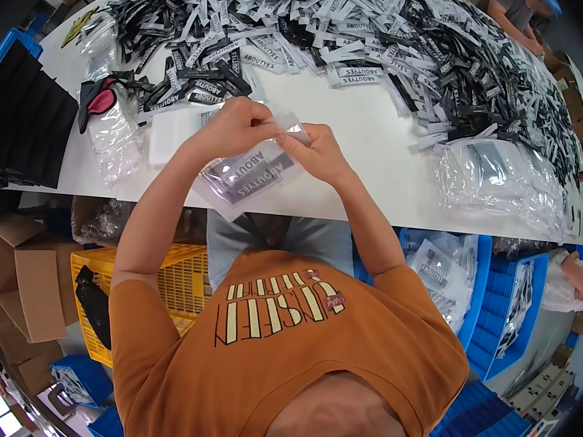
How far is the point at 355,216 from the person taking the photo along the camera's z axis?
345mm

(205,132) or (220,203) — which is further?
(220,203)

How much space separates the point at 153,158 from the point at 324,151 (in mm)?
376

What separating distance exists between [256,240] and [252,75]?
0.434 meters

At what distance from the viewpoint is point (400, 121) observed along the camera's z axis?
0.459 meters

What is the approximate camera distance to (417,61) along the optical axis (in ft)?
1.262

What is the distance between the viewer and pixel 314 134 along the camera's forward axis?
29.1 cm

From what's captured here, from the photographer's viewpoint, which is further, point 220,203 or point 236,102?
point 220,203

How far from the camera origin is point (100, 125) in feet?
1.208

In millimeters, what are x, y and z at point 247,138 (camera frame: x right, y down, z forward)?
(-51, -95, 257)

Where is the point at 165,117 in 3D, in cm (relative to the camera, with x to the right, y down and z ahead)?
(-28.1, -23.0, 42.5)

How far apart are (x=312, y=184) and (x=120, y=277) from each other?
0.358 m

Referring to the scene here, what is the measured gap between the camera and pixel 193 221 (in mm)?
1108

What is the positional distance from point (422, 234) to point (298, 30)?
26.30 inches

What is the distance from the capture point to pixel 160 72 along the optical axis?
17.45 inches

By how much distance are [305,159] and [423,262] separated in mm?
497

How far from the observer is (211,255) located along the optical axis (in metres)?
0.622

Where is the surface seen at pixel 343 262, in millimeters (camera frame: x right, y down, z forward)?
(135, 114, 584)

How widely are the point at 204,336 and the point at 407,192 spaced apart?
0.463 metres

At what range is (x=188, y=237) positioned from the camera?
1.115 m
